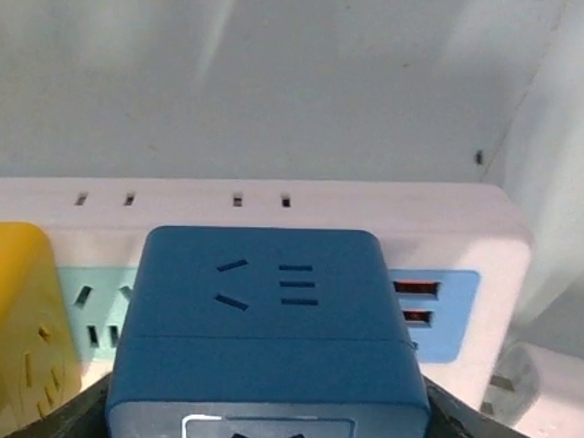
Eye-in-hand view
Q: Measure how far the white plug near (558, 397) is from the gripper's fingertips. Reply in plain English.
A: Something like 10.8 cm.
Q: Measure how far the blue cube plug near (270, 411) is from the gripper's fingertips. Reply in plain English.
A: Something like 4.7 cm.
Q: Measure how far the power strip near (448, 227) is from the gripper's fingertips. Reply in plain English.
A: Something like 6.3 cm.
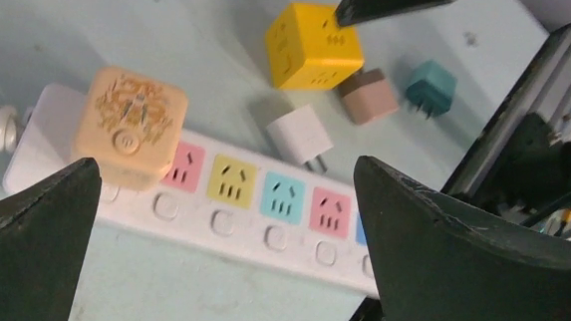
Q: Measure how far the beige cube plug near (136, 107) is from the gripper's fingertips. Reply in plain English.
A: Something like 11.1 cm.
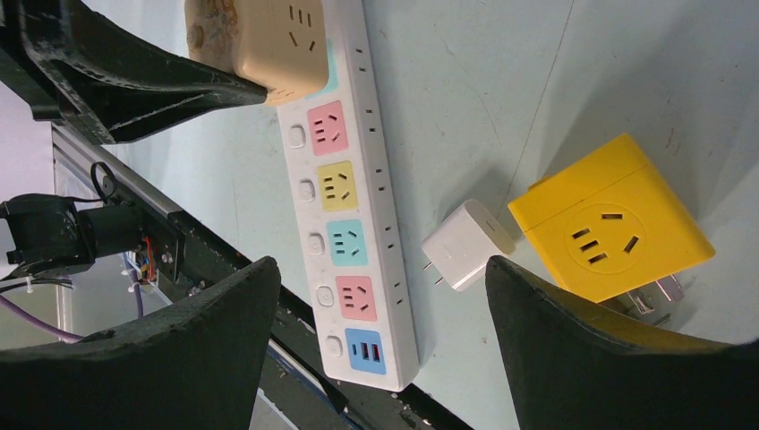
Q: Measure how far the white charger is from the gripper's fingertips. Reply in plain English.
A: Something like 9.9 cm.
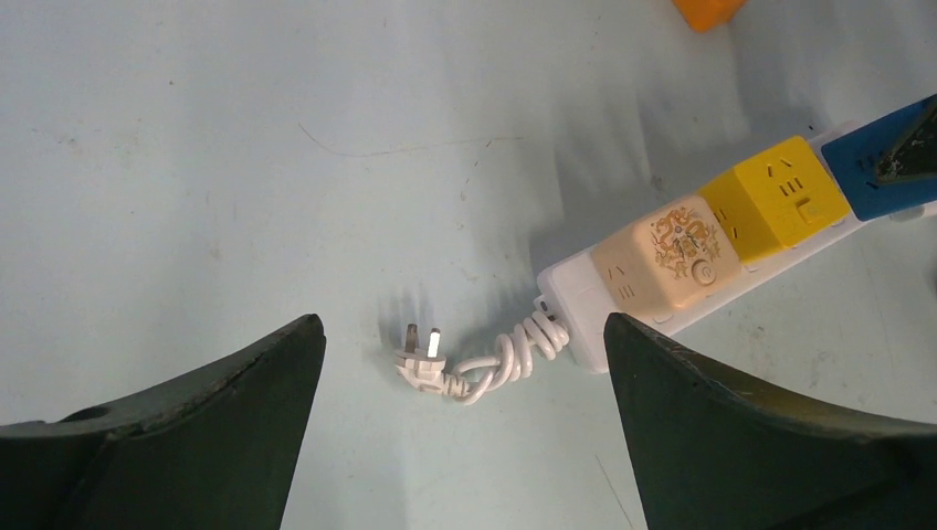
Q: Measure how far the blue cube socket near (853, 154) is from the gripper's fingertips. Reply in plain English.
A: Something like 31.4 cm.
